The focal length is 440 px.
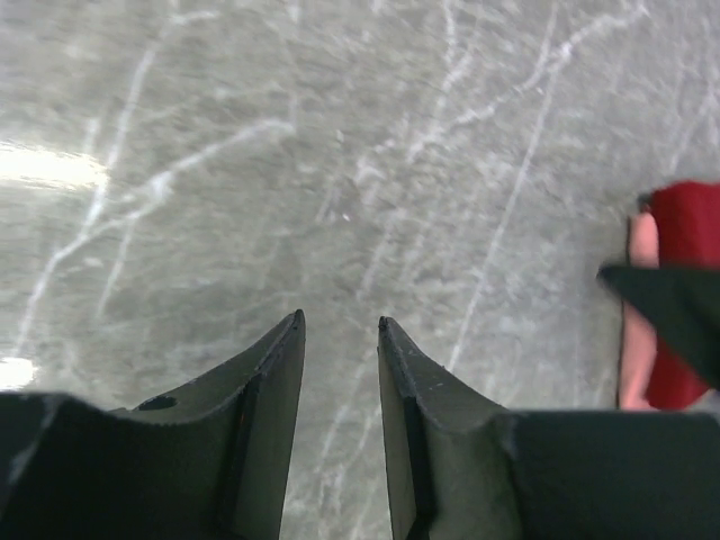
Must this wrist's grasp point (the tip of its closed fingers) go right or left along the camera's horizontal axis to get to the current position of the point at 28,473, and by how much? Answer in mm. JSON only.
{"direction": "left", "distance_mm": 19}

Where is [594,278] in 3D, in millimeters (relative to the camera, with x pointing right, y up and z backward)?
(247, -6, -457)

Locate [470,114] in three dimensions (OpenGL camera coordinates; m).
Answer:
(0.092, 0.130, -0.359)

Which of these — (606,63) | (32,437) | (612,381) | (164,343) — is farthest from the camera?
(612,381)

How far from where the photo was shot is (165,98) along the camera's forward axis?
25.0 cm

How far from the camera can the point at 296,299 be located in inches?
11.70

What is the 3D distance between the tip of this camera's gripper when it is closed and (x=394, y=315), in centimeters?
19.1

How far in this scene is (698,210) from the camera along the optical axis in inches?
17.20

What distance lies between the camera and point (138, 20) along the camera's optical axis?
0.787 feet

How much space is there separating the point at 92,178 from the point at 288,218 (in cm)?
11.3

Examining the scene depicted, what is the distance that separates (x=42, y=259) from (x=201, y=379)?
193 millimetres

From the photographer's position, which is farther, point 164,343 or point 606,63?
point 606,63

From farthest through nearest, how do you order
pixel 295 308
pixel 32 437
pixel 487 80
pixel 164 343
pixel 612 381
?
pixel 612 381, pixel 487 80, pixel 295 308, pixel 164 343, pixel 32 437

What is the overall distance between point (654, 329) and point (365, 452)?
0.21 metres

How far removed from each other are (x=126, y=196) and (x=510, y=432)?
259 millimetres

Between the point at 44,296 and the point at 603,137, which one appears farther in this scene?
the point at 603,137

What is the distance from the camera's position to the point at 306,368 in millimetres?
304

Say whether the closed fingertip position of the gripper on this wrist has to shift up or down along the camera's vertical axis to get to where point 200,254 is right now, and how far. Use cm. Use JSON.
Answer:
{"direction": "up", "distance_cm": 2.9}

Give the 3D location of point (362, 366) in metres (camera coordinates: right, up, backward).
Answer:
(0.003, -0.069, -0.326)

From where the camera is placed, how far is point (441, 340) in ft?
1.18

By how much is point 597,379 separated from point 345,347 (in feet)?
1.03

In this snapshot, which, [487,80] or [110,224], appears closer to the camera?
[110,224]

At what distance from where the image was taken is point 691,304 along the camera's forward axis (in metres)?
0.20

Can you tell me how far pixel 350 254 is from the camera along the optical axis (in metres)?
0.31

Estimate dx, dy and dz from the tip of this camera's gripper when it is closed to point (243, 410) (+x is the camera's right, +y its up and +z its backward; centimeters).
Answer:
(-1.4, -0.7, 7.1)

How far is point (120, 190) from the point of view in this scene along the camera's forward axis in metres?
0.24

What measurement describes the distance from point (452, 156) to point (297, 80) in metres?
0.14
